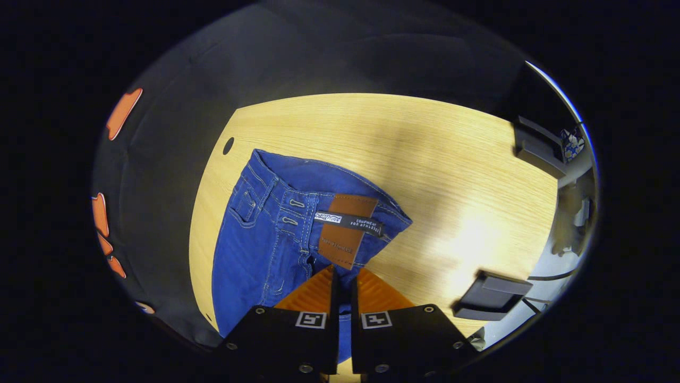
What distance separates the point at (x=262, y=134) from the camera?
around 0.26 meters
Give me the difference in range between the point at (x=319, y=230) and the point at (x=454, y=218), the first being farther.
around 0.03 meters
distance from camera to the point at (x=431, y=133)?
around 0.14 meters
